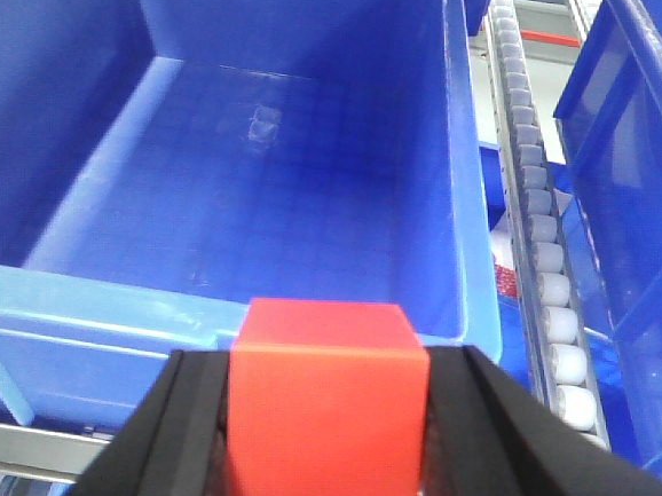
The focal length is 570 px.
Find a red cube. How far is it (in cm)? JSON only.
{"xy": [326, 417], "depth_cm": 9.2}
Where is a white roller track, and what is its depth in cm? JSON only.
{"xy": [538, 241], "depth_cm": 54.4}
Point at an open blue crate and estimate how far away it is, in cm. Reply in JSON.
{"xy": [92, 301], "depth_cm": 23.6}
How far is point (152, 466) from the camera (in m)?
0.079
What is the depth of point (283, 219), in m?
0.514
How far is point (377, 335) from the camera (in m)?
0.097
